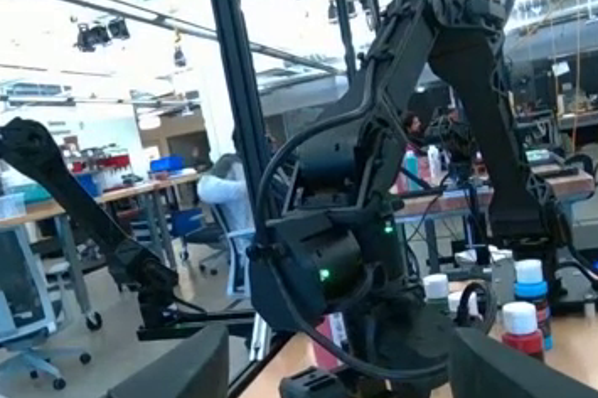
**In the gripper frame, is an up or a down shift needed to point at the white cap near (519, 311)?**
Down.

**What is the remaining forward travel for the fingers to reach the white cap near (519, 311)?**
32.9 cm.

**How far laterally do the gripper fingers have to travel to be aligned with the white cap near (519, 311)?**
18.3 cm right.

